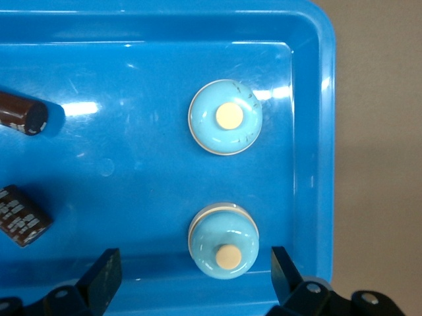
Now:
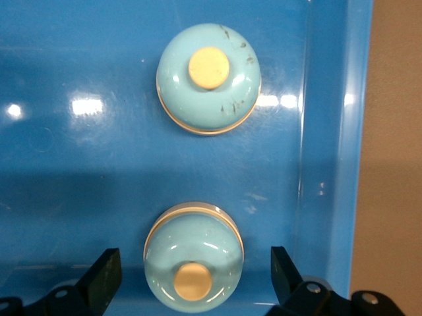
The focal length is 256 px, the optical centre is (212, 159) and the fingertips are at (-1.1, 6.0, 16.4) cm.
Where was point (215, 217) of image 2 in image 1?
[236, 213]
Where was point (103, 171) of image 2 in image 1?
[151, 186]
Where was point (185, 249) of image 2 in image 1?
[220, 236]
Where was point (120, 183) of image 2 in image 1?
[166, 194]
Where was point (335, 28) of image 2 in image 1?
[311, 73]
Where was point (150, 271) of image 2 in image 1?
[196, 253]
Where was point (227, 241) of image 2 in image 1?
[247, 228]
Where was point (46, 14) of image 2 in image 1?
[103, 77]
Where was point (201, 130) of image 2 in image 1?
[223, 153]
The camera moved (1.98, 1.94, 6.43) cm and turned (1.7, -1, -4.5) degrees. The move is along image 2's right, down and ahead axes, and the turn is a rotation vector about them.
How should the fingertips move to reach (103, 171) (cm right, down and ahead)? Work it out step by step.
Match in image 1: (151, 186)
Lens distortion: small
With the camera's turn undone = (151, 186) rotated by (-1.7, 1, 4.5) degrees = (153, 189)
Shift in x = 153 - 103 = 50 px
Pixels from centre = 153 - 212 = -59 px
Depth = (focal length * move right - pixels from centre * move ahead) / shift = (256 * 1.98 - (-59) * 6.43) / 50 = (506.88 - (-379.37)) / 50 = 886.25 / 50 = 17.7 cm
Right of the camera = (x - centre x) * depth / focal length = (103 - 212) * 17.7 / 256 = -7.5 cm
Down from the camera = (y - centre y) * depth / focal length = (171 - 159) * 17.7 / 256 = 0.8 cm
Offset = (right, down, depth) - fingertips = (-7.5, 0.8, 17.7) - (-1.1, 6.0, 16.4) = (-6.4, -5.2, 1.3) cm
If I closed now, would that point be between the fingertips? no
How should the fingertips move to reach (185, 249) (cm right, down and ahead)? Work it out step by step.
Match in image 1: (220, 236)
Lens distortion: small
With the camera's turn undone = (220, 236) rotated by (-1.7, 1, 4.5) degrees = (218, 245)
Shift in x = 218 - 185 = 33 px
Pixels from centre = 218 - 212 = 6 px
Depth = (focal length * move right - pixels from centre * move ahead) / shift = (256 * 1.98 - 6 * 6.43) / 33 = (506.88 - 38.58) / 33 = 468.3 / 33 = 14.2 cm
Right of the camera = (x - centre x) * depth / focal length = (185 - 212) * 14.2 / 256 = -1.5 cm
Down from the camera = (y - centre y) * depth / focal length = (249 - 159) * 14.2 / 256 = 5.0 cm
Offset = (right, down, depth) - fingertips = (-1.5, 5.0, 14.2) - (-1.1, 6.0, 16.4) = (-0.4, -1.0, -2.2) cm
If I closed now, would that point be between the fingertips? maybe
